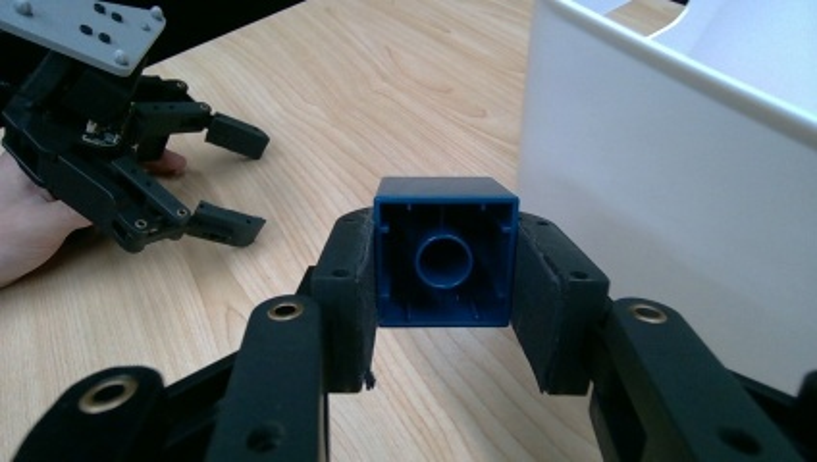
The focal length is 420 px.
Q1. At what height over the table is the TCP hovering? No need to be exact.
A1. 11 centimetres.

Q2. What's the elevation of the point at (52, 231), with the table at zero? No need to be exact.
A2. 4 centimetres.

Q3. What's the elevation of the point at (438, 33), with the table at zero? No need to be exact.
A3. 0 centimetres.

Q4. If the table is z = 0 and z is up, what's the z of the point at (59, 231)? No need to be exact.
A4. 4 centimetres.

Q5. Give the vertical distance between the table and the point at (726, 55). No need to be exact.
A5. 6 centimetres.

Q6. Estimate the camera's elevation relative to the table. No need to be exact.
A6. 21 centimetres.

